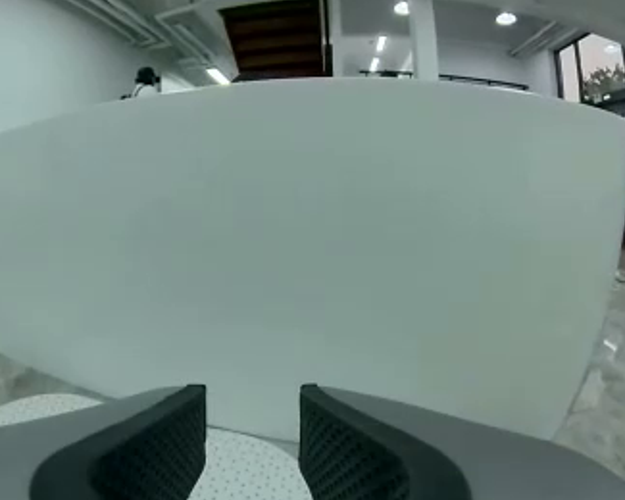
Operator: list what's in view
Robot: gripper fingers, big white panel, dotted white surface, ceiling lights, pillar, window, grey floor
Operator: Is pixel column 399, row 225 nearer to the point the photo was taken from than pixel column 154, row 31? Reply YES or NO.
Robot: YES.
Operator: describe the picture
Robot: Wide-angle wrist view of an open two-finger gripper in front of a large plain white panel, inside a bright room with ceiling lights and a window at the upper right.
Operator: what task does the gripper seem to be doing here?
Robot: Not clear from this frame, the gripper is open with nothing held and faces a blank white panel.
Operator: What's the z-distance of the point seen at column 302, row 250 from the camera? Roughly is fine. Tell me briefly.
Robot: 15 inches, roughly.
